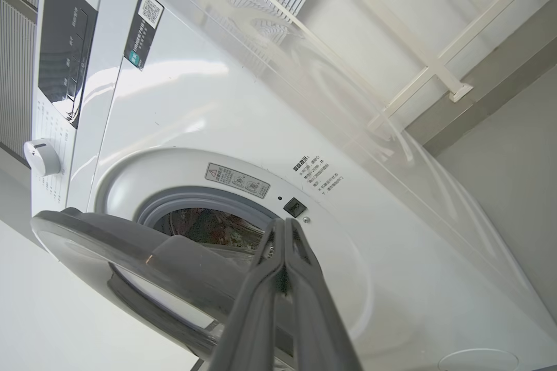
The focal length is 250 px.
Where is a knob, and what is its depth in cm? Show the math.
Pixel: (42, 154)
Opposite edges: (35, 140), (48, 175)
Size in the image = sqrt((48 - 35)**2 + (175 - 140)**2) = 37 px
Real size ~ 5.3 cm
Distance = focal length * real size / size in the image = 250 * 5.3 / 37 = 35.8 cm
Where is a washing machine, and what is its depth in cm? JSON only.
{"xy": [194, 103], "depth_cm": 25.5}
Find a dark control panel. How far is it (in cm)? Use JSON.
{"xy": [62, 51], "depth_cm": 27.3}
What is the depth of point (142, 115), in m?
0.278
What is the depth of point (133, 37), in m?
0.238
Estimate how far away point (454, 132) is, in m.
0.810
